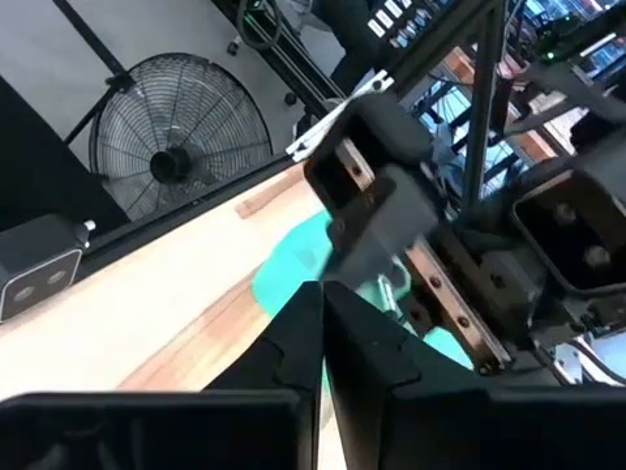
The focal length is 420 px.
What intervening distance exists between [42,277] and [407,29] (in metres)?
1.565

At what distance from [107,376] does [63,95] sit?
1.419m

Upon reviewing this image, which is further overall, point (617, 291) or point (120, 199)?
point (120, 199)

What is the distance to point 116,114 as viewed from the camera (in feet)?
3.596

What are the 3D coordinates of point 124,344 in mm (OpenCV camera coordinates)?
(-116, 67, 257)

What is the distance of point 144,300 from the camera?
28.0cm

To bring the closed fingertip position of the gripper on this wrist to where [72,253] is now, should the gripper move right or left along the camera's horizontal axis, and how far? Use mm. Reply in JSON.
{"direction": "left", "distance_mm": 129}

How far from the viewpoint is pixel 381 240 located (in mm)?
164

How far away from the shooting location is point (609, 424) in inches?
1.49

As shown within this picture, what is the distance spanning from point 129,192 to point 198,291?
0.950 meters

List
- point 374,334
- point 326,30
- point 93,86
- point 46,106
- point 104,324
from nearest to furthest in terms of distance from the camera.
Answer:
point 374,334
point 104,324
point 46,106
point 93,86
point 326,30

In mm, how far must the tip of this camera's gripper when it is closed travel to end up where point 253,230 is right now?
278

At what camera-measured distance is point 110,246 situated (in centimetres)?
28.4

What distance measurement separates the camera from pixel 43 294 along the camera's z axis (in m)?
0.223

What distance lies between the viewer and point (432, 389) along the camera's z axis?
60mm

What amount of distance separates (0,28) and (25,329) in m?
1.598

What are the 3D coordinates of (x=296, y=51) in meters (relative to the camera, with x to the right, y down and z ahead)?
(-0.023, -0.258, 0.599)

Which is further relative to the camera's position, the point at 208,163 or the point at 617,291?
the point at 208,163

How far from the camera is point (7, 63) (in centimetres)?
128.3

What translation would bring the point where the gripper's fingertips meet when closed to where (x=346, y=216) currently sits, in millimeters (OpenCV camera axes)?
(9, -26, 71)

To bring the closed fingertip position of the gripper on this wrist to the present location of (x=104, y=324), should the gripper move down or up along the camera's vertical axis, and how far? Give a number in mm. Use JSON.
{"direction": "down", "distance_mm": 37}

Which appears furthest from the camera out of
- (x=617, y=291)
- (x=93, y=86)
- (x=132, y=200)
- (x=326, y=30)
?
(x=326, y=30)

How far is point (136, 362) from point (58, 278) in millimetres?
70

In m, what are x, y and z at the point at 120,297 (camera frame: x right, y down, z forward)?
(-0.125, 0.040, 0.271)

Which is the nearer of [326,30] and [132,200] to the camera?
[132,200]

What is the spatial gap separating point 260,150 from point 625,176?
916 millimetres

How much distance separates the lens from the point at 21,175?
439 millimetres
